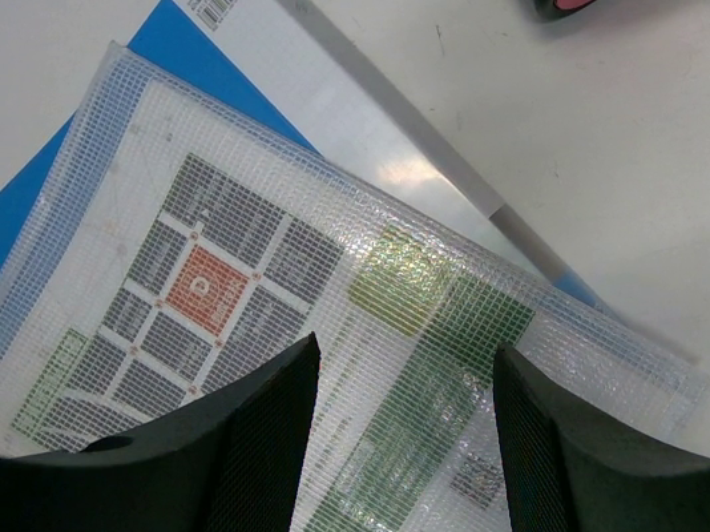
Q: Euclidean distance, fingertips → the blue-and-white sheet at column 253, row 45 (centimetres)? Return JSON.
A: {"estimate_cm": 17.7}
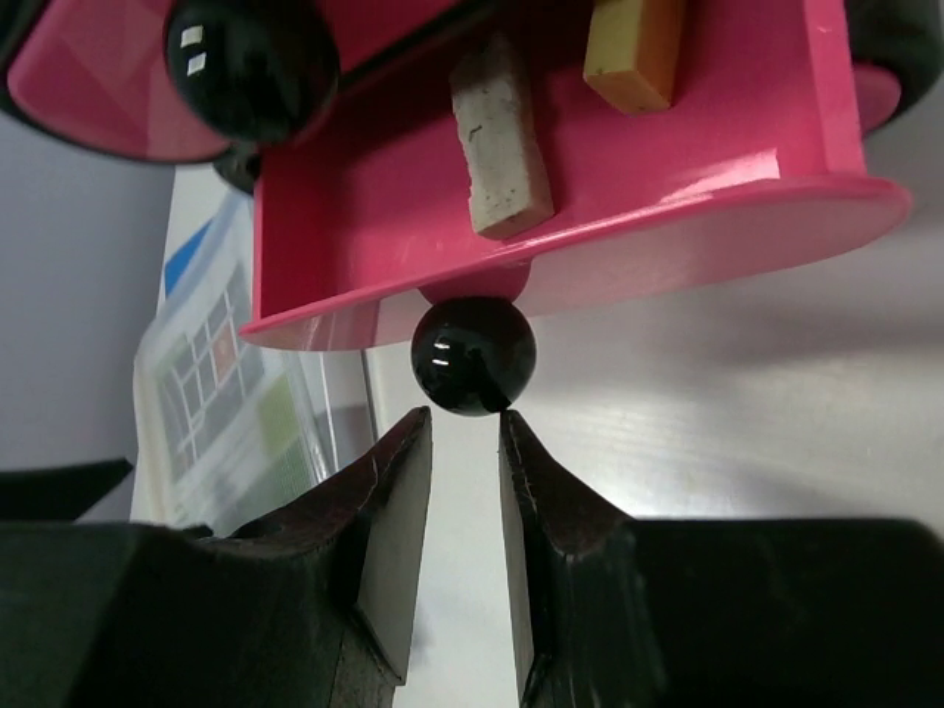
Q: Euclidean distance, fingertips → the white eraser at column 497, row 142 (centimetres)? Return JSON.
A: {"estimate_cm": 7.3}
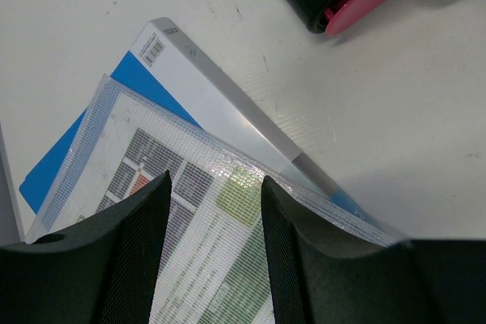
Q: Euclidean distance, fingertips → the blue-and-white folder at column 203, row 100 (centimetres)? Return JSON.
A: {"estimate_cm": 14.7}
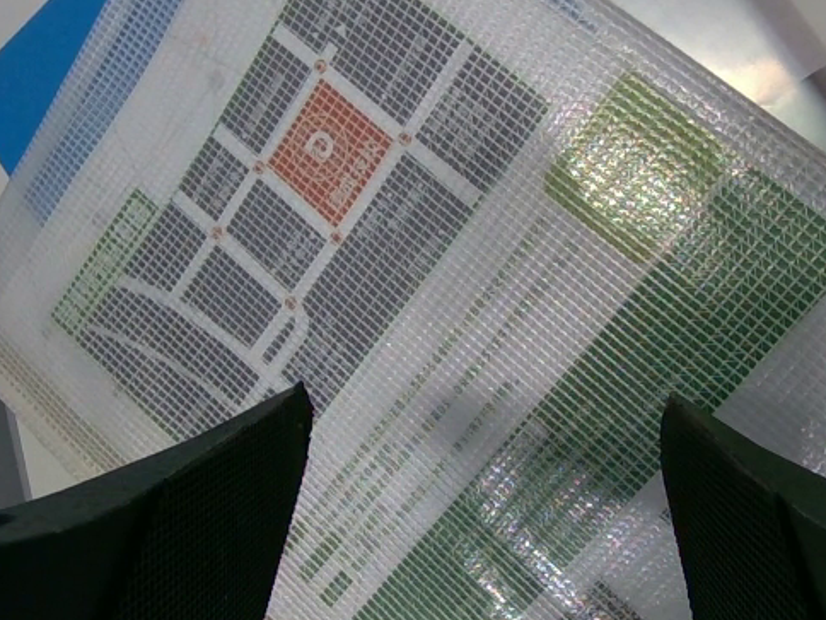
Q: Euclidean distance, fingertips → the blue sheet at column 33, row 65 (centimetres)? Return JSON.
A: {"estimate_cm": 22.2}
